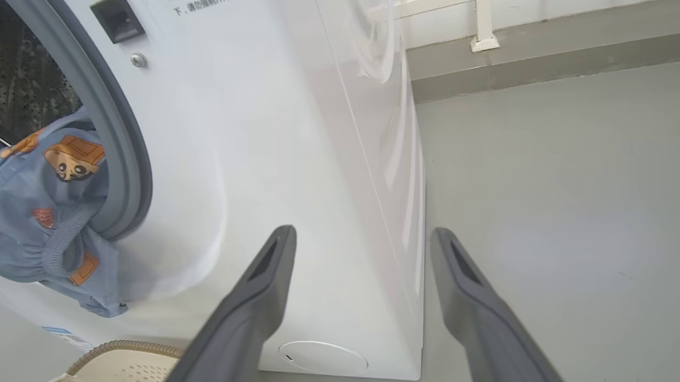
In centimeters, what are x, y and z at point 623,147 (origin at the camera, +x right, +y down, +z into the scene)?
(52.5, -8.0, 59.8)

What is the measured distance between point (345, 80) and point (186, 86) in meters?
0.096

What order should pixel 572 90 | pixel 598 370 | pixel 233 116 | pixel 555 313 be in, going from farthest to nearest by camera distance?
1. pixel 572 90
2. pixel 555 313
3. pixel 598 370
4. pixel 233 116

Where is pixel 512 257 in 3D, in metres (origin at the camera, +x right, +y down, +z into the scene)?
(0.263, 0.102, 0.510)

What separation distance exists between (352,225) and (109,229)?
24.5 centimetres

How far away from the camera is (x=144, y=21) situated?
17.7cm

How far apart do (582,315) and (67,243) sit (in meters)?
0.564

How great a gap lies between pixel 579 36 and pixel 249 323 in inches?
42.26

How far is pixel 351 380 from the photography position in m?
0.452

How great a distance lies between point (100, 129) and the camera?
9.24 inches

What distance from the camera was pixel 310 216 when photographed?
23.0 cm

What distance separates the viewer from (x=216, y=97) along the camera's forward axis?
180 millimetres

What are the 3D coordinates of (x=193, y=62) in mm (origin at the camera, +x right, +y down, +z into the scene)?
(-73, -64, 169)

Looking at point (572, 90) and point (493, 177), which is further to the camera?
point (572, 90)

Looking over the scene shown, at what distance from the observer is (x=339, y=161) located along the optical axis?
20.3 cm

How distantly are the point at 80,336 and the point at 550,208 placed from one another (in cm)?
77.1

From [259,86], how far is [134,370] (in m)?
0.491

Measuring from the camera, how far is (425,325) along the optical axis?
0.477m

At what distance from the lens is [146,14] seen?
173mm

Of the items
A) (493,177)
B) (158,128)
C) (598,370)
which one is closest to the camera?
(158,128)

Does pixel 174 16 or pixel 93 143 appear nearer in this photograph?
pixel 174 16

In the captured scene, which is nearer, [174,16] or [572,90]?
[174,16]

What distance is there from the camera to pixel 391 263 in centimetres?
30.6
